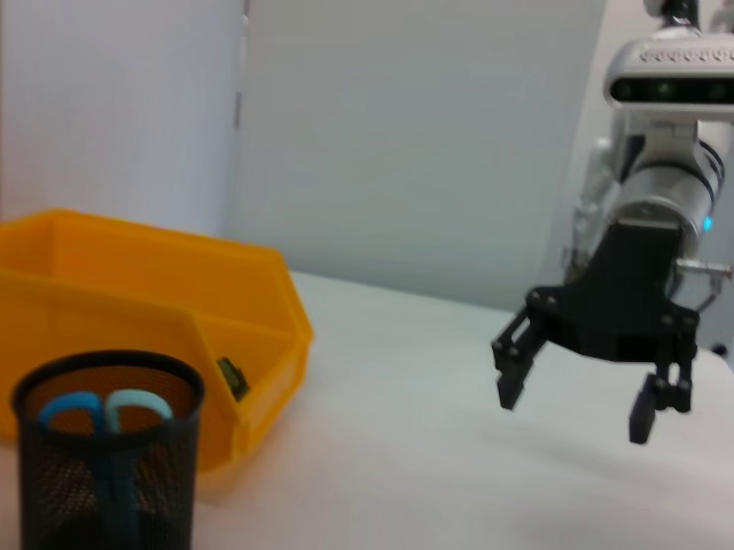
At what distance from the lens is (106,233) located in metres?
0.524

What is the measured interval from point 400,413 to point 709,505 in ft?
0.723

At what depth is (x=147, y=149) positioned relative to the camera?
66.0cm

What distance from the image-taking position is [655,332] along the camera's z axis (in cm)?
39.2

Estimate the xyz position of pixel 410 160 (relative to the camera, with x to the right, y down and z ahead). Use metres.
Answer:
(0.060, -0.138, 0.821)

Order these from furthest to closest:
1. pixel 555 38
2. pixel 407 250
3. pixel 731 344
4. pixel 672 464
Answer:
pixel 731 344
pixel 407 250
pixel 555 38
pixel 672 464

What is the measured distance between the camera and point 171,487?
1.055 feet

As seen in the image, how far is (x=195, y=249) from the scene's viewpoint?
1.678ft

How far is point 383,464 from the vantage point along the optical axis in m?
0.473

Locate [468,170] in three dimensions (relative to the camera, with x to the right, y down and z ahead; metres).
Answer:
(0.127, -0.126, 0.813)

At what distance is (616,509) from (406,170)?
47.4 centimetres

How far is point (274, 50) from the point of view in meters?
0.807

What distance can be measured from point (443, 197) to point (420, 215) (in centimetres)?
3.5

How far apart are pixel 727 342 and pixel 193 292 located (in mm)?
1857

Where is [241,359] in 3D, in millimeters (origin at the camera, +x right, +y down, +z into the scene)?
(-88, 61, 521)

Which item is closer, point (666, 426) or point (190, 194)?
point (666, 426)

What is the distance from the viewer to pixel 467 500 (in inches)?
17.62

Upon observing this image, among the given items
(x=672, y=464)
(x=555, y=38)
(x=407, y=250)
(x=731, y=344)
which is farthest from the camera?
(x=731, y=344)

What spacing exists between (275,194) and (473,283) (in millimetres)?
267

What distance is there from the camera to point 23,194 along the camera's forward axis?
0.506 metres

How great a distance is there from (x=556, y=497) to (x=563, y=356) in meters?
0.252

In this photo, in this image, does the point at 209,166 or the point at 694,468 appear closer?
the point at 694,468

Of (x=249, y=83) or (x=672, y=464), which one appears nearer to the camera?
(x=672, y=464)
